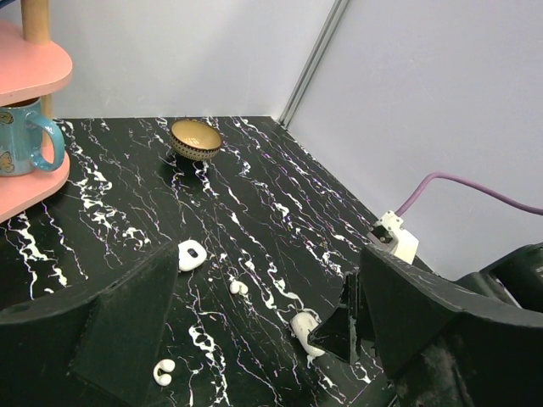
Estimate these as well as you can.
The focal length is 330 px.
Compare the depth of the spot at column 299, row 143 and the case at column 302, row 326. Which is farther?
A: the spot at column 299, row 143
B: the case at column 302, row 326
A
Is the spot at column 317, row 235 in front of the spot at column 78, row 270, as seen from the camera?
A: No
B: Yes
A
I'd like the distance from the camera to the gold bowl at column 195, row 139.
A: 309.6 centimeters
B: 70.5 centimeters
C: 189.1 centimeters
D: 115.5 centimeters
B
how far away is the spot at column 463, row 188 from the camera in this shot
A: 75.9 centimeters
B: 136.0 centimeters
A
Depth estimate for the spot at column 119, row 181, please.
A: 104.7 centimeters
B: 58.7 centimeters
B
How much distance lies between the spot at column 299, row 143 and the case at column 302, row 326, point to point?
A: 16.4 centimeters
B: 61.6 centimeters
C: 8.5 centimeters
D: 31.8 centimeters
B
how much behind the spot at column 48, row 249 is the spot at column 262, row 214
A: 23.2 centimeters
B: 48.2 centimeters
A
